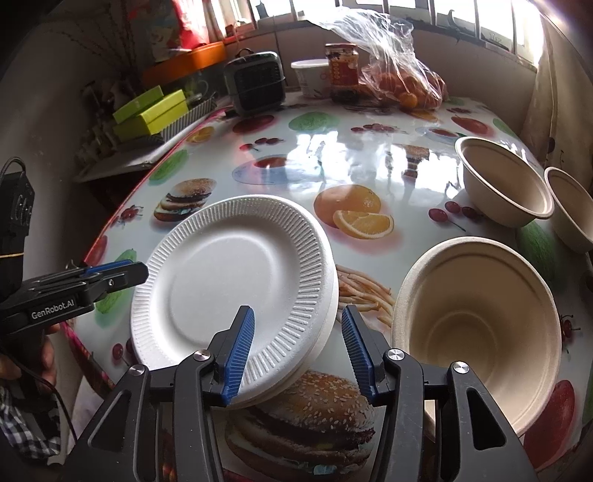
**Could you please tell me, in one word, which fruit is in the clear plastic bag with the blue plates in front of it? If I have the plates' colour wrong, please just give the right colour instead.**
White

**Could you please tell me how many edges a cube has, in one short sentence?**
A cube has twelve edges.

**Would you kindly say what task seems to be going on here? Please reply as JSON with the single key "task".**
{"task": "handling disposable tableware on a table with robotic grippers"}

**The jar at pixel (343, 72) closer than 0.2 metres to the lens?**
No.

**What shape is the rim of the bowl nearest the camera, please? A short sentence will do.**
The rim of the bowl is round.

